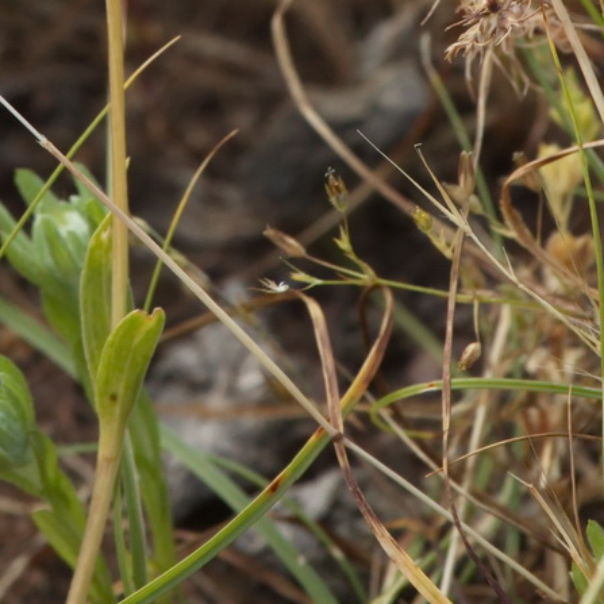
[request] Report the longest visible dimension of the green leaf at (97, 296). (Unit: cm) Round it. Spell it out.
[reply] Two centimetres.
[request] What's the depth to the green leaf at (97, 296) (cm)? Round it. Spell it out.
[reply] Twenty-six centimetres.
